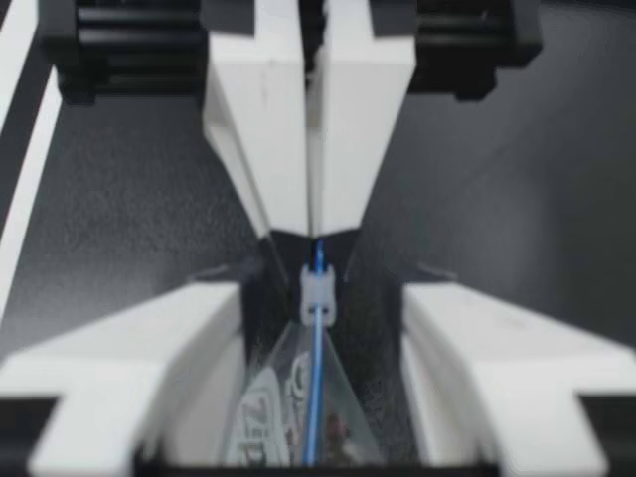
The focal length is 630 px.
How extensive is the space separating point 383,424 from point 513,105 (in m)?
0.215

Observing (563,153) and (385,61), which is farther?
(563,153)

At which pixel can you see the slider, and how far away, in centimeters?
(318, 288), 14.8 centimeters

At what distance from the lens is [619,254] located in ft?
1.125

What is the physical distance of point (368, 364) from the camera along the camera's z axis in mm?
297

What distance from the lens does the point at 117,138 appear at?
1.136ft

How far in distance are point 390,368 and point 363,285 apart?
4.4 centimetres

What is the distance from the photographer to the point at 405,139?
0.365 m

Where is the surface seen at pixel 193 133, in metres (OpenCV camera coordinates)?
(-0.068, -0.063, 0.352)

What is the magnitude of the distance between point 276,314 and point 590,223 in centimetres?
18.4

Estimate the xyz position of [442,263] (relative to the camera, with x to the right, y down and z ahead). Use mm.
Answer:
(66, 8, 326)

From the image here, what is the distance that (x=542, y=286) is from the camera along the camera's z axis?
1.072ft

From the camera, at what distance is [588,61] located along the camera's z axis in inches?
16.19

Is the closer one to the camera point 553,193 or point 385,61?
point 385,61

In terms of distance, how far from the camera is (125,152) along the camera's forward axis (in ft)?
1.123

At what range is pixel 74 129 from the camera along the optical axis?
34.6cm

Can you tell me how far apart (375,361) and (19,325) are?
164 mm
